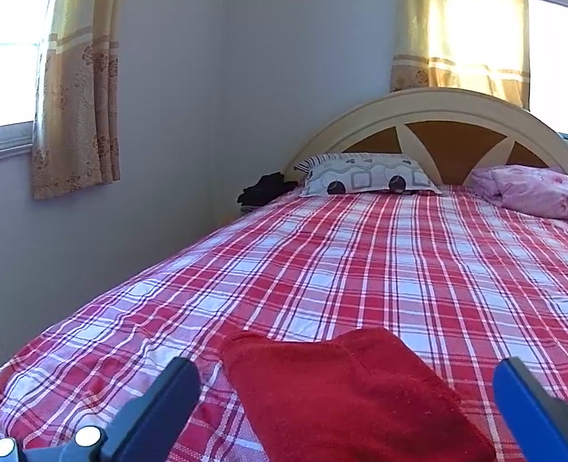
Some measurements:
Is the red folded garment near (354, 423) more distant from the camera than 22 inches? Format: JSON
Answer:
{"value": false}
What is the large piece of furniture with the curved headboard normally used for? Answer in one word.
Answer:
Sleeping
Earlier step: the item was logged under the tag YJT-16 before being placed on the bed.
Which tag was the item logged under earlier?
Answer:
The item was logged under the tag YJT-16.
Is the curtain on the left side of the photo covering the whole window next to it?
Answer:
No, it leaves part of the window uncovered.
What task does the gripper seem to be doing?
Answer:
It seems to be folding or handling a red cloth item on the bed.
